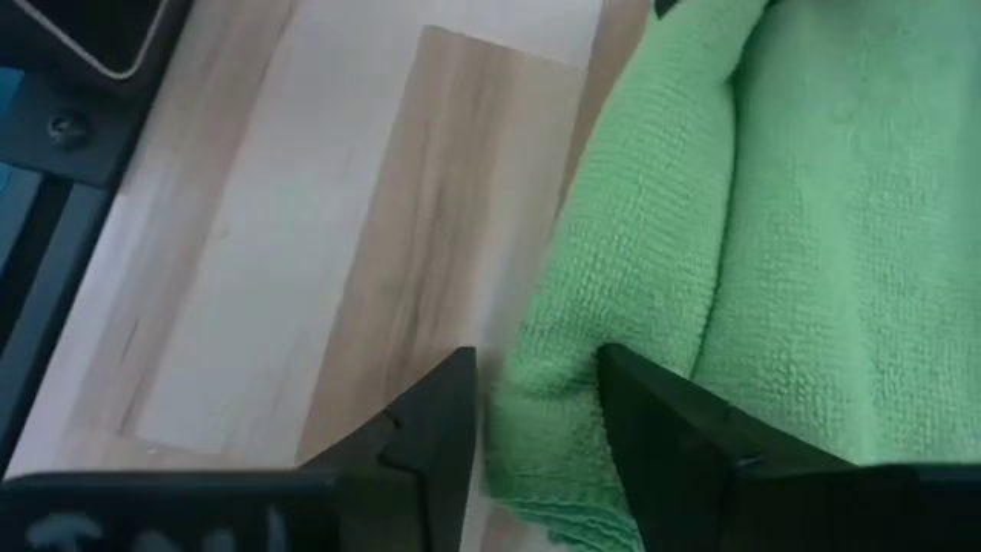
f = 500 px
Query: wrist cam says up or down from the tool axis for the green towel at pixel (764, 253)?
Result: Up.
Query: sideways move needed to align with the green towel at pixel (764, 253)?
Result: Right: 4.8 cm.
